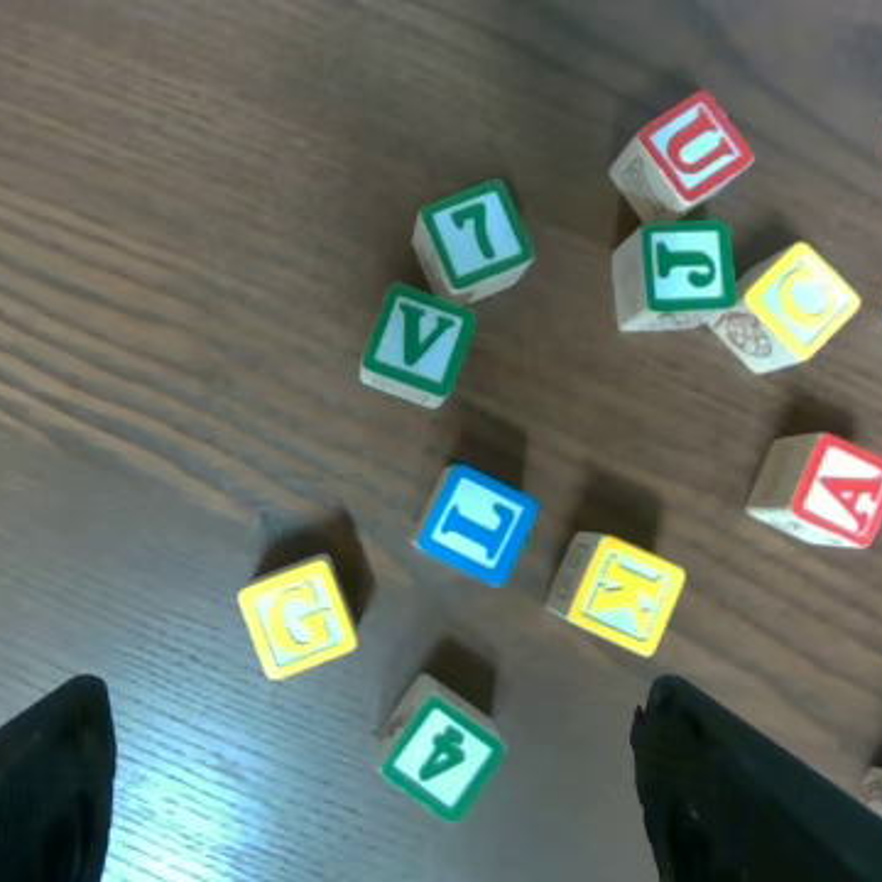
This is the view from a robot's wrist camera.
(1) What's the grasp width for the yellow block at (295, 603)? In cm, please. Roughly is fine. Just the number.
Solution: 3
